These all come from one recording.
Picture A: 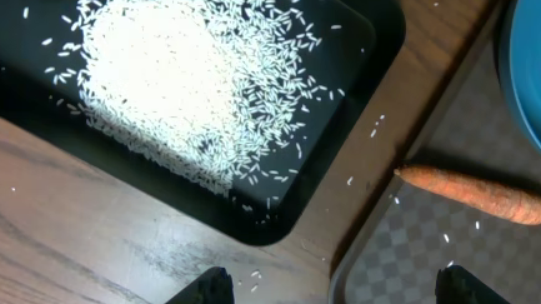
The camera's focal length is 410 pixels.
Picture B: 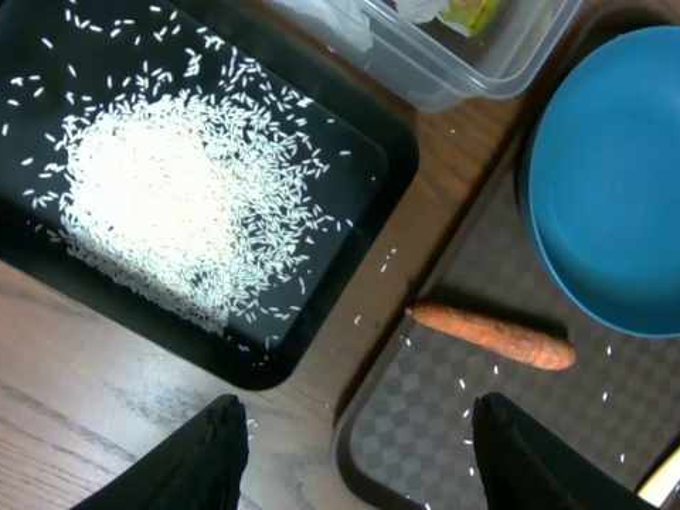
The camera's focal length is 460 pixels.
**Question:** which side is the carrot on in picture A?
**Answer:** right

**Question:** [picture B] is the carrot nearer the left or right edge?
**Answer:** right

